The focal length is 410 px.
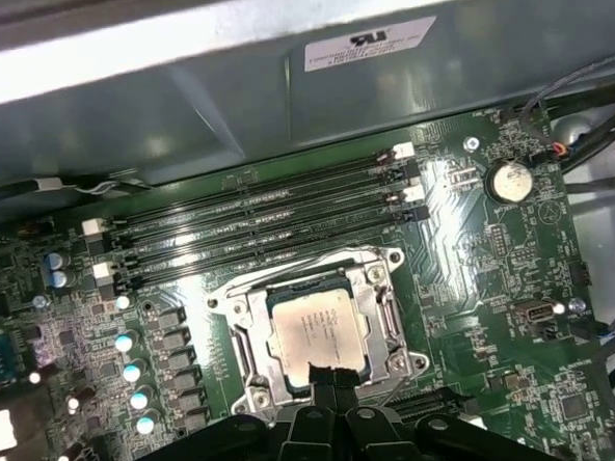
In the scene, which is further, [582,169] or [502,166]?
[582,169]

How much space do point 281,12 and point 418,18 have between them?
0.104ft

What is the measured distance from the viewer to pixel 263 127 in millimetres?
152

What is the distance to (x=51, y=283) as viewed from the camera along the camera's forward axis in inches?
7.78

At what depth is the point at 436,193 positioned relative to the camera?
21.2cm

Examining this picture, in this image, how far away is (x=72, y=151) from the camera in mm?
136

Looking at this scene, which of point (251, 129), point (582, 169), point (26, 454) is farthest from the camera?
point (582, 169)

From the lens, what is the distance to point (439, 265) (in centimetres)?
21.3

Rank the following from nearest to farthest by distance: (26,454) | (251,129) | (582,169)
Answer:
(251,129) → (26,454) → (582,169)

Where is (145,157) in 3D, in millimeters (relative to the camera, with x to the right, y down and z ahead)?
(-65, -30, 166)

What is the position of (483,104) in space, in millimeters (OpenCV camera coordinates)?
(89, -64, 207)

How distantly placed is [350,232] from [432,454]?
0.396 feet

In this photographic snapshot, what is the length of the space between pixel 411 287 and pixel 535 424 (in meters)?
0.100

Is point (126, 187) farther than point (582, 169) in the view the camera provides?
No

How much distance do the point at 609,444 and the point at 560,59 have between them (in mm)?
201

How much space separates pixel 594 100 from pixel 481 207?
3.75 inches

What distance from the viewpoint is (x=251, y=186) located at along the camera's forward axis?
20.7 centimetres

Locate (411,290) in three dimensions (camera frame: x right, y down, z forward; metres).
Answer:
(0.054, 0.031, 0.213)

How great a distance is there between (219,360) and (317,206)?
9.3 centimetres

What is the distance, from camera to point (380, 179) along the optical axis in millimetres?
207

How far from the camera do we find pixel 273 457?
0.098 m

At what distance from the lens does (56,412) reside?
20.7 cm

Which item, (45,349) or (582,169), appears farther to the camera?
(582,169)
